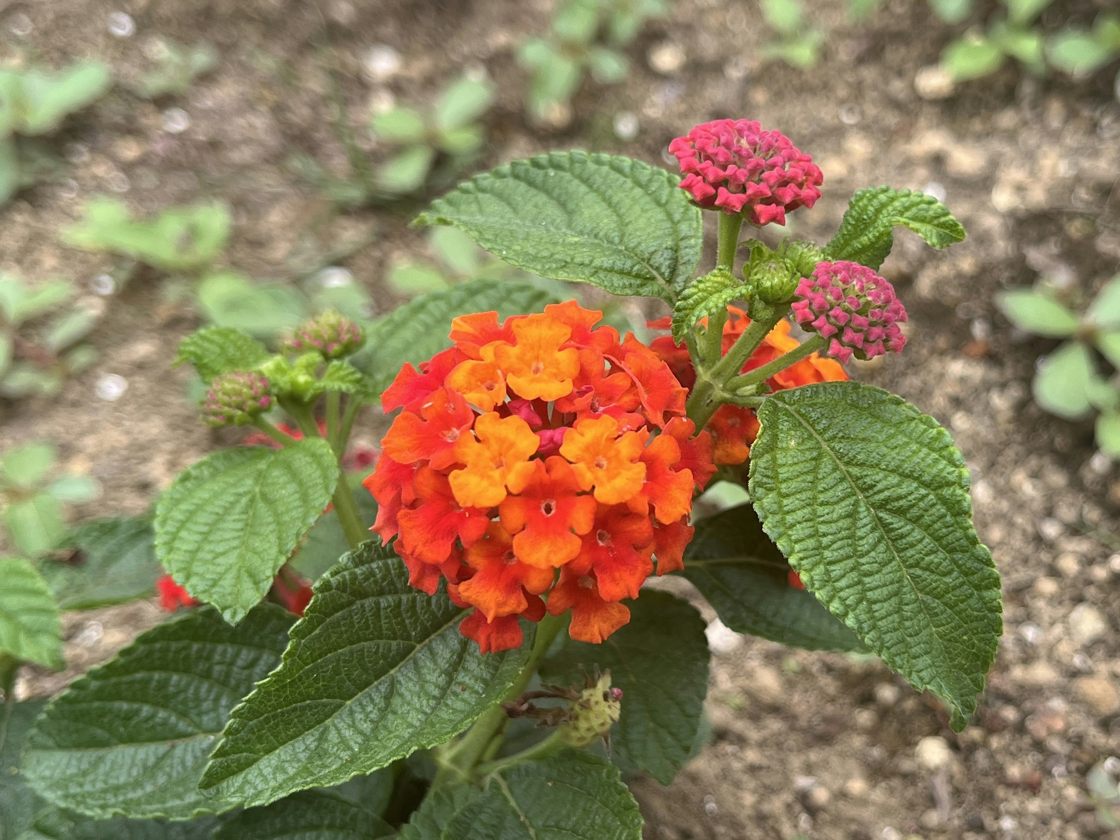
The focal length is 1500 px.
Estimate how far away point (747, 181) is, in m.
0.176
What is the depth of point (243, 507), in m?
0.197
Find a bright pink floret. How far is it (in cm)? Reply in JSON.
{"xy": [746, 170], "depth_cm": 17.5}
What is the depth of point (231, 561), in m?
0.190
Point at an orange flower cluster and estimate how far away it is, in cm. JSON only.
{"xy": [539, 473], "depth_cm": 16.6}
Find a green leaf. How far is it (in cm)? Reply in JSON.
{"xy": [880, 530], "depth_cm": 17.2}
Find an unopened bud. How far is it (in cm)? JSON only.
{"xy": [328, 336], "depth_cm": 21.3}
